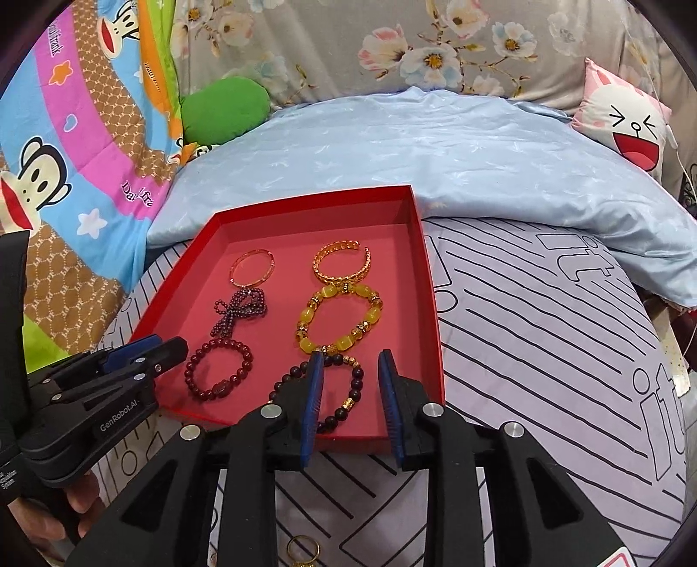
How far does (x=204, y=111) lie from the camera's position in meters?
0.659

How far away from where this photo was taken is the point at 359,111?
0.663 m

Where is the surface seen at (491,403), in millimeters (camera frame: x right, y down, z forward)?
(91, 71, 147)

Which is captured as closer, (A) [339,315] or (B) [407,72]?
(A) [339,315]

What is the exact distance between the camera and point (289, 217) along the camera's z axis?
11.75 inches

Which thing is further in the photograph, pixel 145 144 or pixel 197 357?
pixel 145 144

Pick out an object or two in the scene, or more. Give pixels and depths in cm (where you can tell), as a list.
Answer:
- gold ring (302, 550)
- striped sheet (544, 348): 16.2 cm
- dark bead bracelet (352, 397)

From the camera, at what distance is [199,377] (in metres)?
0.196

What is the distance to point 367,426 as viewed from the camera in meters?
0.154

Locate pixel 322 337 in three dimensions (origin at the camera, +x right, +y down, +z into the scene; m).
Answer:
(-0.022, 0.034, 0.207)

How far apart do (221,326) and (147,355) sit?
97 mm

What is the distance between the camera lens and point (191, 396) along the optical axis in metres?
0.184

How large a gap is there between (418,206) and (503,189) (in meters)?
0.111

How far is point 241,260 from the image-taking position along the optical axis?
11.73 inches

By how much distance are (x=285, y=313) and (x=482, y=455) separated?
0.196 metres

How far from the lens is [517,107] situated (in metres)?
0.630

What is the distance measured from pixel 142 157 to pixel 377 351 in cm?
68.7

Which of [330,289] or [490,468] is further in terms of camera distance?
[330,289]
